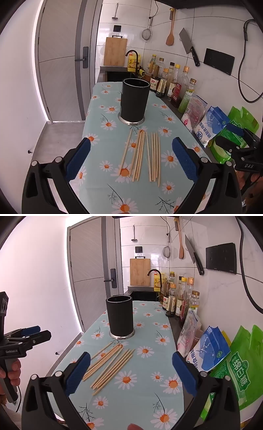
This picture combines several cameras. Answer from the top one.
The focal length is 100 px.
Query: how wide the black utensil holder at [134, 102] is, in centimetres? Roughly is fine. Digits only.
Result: 10
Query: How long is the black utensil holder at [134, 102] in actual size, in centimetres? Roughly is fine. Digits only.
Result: 19
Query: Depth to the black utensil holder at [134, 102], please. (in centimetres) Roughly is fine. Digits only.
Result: 36
